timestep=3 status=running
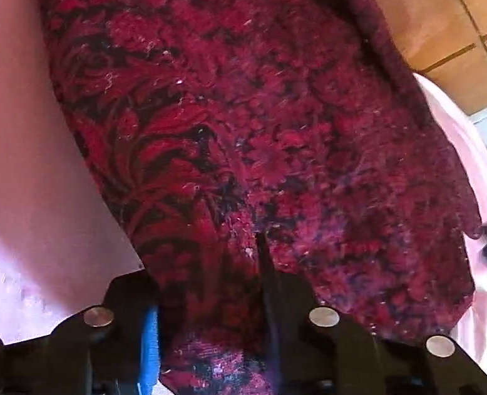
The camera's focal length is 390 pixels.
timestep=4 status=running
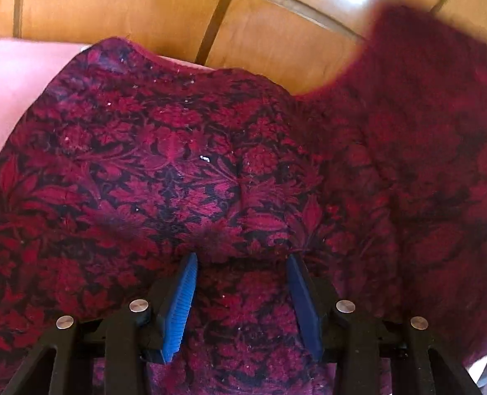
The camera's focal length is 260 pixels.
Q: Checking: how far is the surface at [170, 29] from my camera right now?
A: roughly 34.9 cm
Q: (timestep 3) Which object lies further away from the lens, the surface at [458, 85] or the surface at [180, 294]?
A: the surface at [458, 85]
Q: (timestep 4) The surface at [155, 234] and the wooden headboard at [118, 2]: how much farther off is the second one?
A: roughly 14.6 cm
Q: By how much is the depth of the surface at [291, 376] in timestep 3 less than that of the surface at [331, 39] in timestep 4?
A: 32.7 cm
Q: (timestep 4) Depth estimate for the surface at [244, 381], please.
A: roughly 11.1 cm
